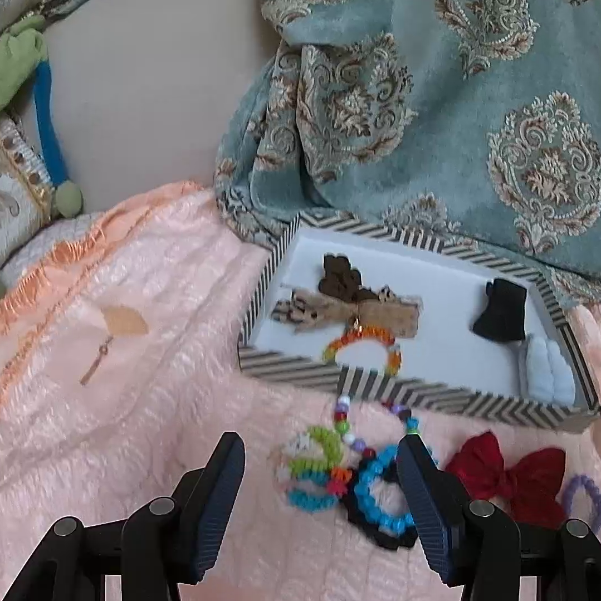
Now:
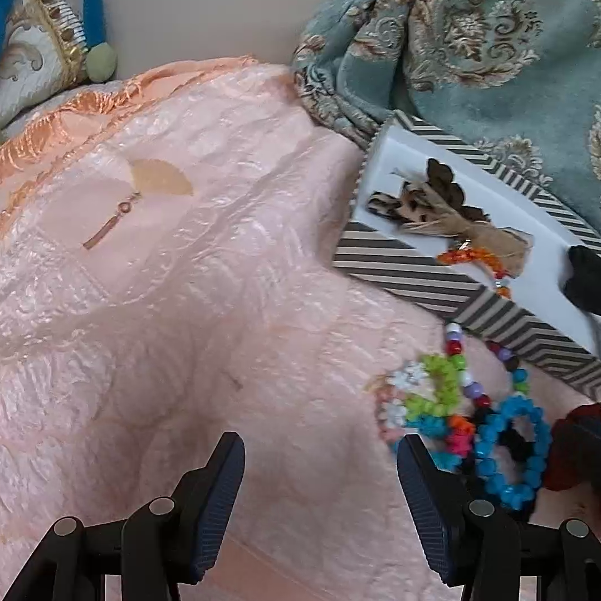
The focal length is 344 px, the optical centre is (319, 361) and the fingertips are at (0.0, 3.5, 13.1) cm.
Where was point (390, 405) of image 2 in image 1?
[279, 468]
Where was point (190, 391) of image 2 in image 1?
[151, 474]
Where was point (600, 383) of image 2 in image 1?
[501, 410]
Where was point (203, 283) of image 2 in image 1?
[152, 406]
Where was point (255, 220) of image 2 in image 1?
[184, 354]
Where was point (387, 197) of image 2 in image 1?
[286, 304]
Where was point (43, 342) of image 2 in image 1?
[64, 451]
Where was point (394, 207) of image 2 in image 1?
[289, 313]
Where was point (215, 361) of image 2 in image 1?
[165, 454]
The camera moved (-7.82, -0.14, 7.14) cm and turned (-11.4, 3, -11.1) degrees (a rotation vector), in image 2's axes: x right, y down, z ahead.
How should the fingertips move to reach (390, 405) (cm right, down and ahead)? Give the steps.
In image 1: (279, 468)
Lens distortion: small
With the camera's turn undone = (279, 468) rotated by (11.4, -3, 11.1) degrees = (250, 386)
Disparity in x = 250 - 390 = -140 px
Pixels from centre = 250 - 319 = -69 px
Depth = (focal length · move right - pixels from centre · move ahead) / disparity = (344 · (-7.82) - (-69) · 7.14) / (-140) = (-2690.08 - (-492.66)) / (-140) = -2197.42 / (-140) = 15.7 cm
Right of the camera = (x - centre x) · depth / focal length = (390 - 319) · 15.7 / 344 = 3.2 cm
Down from the camera = (y - centre y) · depth / focal length = (405 - 361) · 15.7 / 344 = 2.0 cm
From the fingertips = (right, down, depth) - fingertips = (3.2, 2.0, 15.7) - (0.0, 3.5, 13.1) = (3.2, -1.5, 2.6) cm
Between the fingers? no
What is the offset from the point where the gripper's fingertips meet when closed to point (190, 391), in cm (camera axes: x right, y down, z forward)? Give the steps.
In image 1: (151, 474)
Lens distortion: too large to triangulate
Depth by eye ≈ 13.0 cm
Right of the camera ≈ -5.1 cm
Down from the camera ≈ 1.2 cm
From the fingertips = (right, down, depth) - fingertips = (-5.1, 1.2, 13.0) - (0.0, 3.5, 13.1) = (-5.1, -2.3, -0.1) cm
Between the fingers? no
